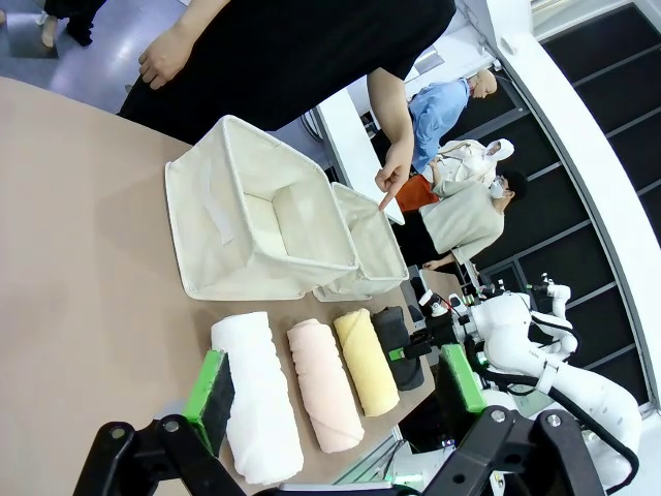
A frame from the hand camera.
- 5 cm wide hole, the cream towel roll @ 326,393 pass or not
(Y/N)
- N.
